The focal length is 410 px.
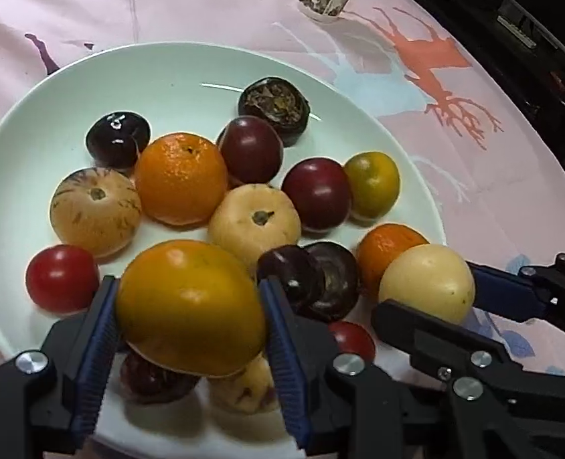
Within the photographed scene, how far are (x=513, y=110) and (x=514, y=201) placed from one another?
0.553 ft

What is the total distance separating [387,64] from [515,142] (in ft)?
0.534

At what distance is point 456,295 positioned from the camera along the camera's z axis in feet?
0.474

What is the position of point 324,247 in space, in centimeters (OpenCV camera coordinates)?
(2.1, 0.9, 20.6)

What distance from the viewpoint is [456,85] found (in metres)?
0.403

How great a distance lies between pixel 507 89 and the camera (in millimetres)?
917

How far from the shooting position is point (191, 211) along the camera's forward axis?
0.193 metres

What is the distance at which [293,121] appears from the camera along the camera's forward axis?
0.254 m

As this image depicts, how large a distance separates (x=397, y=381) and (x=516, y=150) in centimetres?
38.1

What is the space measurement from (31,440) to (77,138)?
0.193 m

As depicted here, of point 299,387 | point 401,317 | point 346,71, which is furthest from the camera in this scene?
point 346,71

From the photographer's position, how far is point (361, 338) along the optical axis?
17.7cm

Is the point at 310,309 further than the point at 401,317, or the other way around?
the point at 310,309

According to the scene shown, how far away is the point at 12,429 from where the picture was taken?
0.053 meters

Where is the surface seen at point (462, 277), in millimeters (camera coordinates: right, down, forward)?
(70, 20, 148)

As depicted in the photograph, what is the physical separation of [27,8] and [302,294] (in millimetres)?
338

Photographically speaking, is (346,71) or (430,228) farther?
(346,71)

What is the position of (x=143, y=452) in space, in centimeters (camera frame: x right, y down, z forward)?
(-4.4, 8.0, 12.4)

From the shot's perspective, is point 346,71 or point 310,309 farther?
point 346,71

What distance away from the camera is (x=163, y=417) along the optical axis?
14.9cm

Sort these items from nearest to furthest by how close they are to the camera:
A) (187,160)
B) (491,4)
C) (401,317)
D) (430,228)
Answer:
1. (401,317)
2. (187,160)
3. (430,228)
4. (491,4)

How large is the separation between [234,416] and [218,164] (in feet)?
0.388

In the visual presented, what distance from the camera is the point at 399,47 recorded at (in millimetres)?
415
